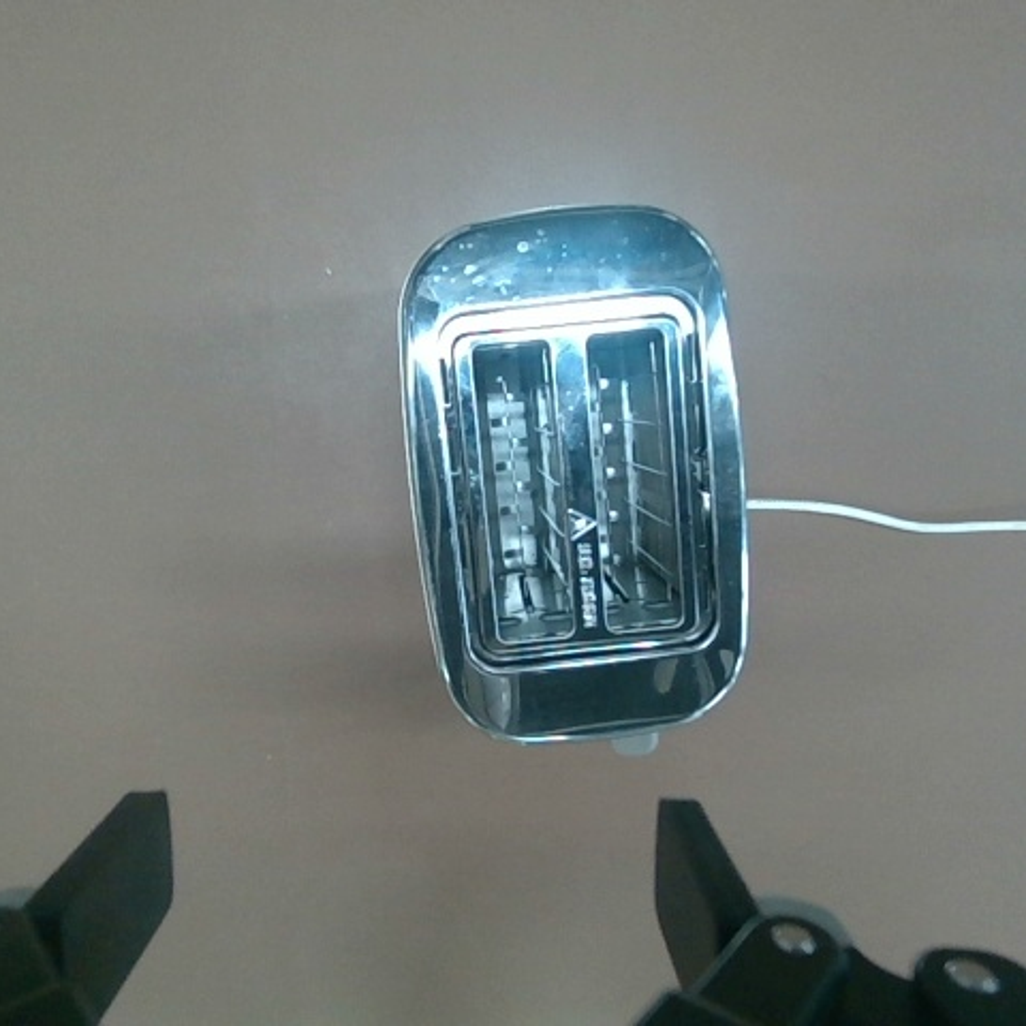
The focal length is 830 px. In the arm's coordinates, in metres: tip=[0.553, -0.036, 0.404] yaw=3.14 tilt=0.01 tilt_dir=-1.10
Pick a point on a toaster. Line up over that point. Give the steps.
Toaster: pixel (567, 482)
Where the gripper would land: (450, 591)
Gap right in the picture ≈ 0.055 m
Gap up in the picture ≈ 0.050 m
Picture right, in the arm's axes = (cos(yaw), sin(yaw)) = (cos(3.14), sin(3.14)) = (-1.000, 0.002)
Picture up, in the arm's axes = (-sin(yaw), cos(yaw)) = (-0.002, -1.000)
Move = gap right × picture right + gap up × picture up = 0.055 × (-1.000, 0.002) + 0.050 × (-0.002, -1.000) = (-0.055, -0.050) m
Goal = tip + move = (0.553, -0.036) + (-0.055, -0.050) = (0.498, -0.086) m
Distance to move = √((-0.055)² + (-0.050)²) = 0.074 m
Already lined up (within 0.02 m)? 0.074 ≥ 0.02, so no
